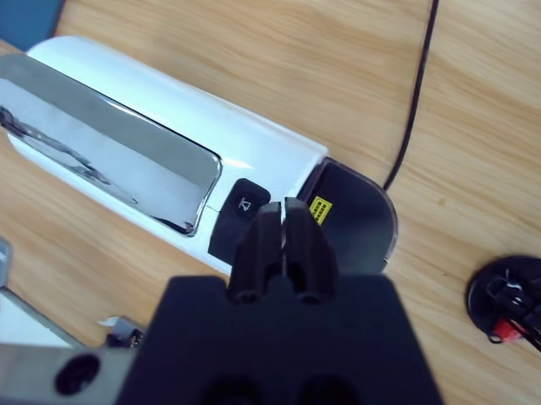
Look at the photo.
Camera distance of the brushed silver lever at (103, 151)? Approx. 14.7 cm
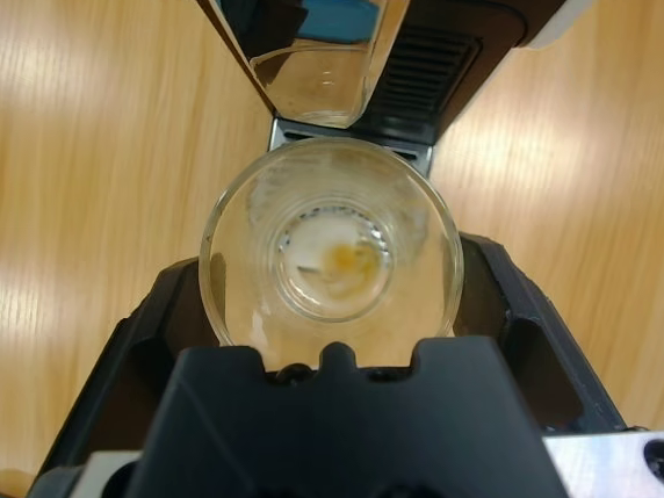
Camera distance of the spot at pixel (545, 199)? Approx. 19.6 cm
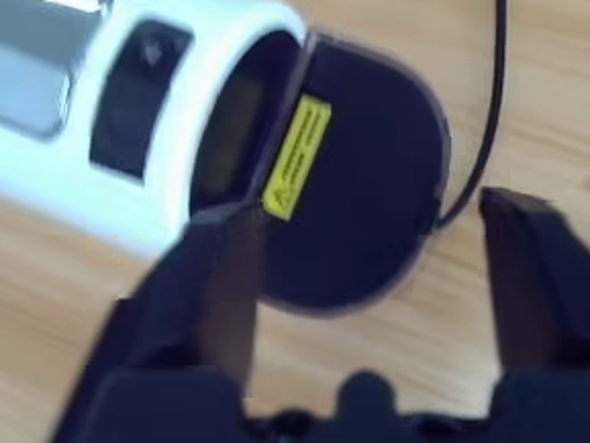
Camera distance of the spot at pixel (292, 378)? Approx. 39.1 cm
